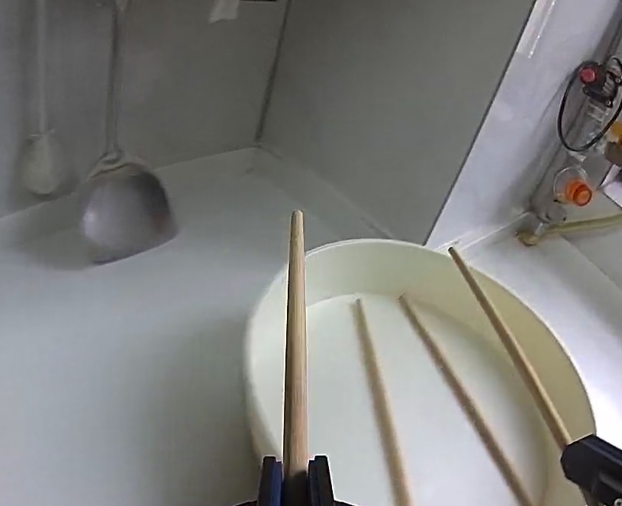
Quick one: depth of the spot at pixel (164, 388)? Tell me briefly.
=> Close to 34.0 centimeters.
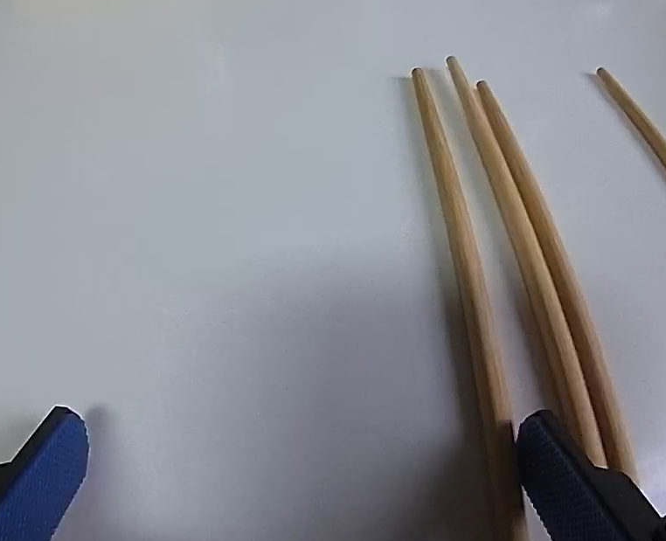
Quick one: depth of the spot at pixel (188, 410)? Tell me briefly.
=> Close to 11.8 centimeters.
